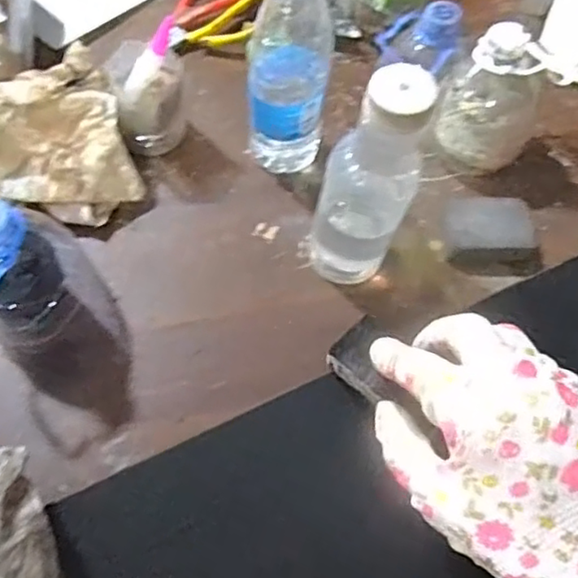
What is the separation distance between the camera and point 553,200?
1.971 feet

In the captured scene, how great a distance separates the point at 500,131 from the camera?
0.54 m

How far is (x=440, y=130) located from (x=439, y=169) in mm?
36

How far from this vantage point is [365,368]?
0.35m

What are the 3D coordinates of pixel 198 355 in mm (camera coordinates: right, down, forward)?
(-76, 54, 515)

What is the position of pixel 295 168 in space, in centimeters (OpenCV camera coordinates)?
(0.5, -11.3, 58.3)

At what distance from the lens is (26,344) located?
467 millimetres

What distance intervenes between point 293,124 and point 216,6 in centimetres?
22.7

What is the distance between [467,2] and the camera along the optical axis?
2.302 ft

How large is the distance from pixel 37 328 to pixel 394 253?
0.31 metres

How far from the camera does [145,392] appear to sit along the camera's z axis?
1.619 ft

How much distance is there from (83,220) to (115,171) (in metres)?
0.05

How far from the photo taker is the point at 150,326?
1.693 feet

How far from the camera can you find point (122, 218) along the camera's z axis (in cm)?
55.0

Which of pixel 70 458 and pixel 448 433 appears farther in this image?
pixel 70 458

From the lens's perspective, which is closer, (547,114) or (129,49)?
(129,49)

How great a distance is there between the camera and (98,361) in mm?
499

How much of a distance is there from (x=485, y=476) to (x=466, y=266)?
1.004ft

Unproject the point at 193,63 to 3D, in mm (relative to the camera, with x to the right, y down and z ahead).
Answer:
(-98, -234, 625)

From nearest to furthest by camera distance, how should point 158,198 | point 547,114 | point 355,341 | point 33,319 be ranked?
point 355,341 → point 33,319 → point 158,198 → point 547,114

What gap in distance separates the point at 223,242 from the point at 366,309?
0.14 meters

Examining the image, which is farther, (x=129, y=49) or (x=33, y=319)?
(x=129, y=49)

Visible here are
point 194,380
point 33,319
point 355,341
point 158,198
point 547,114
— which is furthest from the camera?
point 547,114
